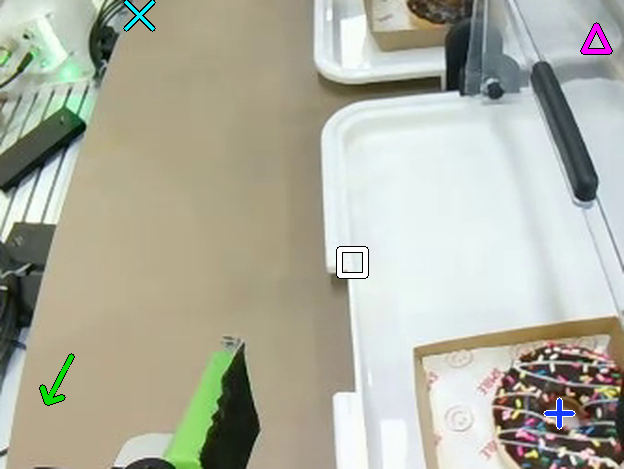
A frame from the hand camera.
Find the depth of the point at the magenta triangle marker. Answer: 38.4 cm
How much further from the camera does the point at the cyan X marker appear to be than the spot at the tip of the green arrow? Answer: 31.6 cm
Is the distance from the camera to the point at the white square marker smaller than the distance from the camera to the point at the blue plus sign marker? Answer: No
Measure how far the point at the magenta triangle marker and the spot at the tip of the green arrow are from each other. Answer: 46.7 cm
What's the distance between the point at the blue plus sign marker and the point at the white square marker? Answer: 18.7 cm
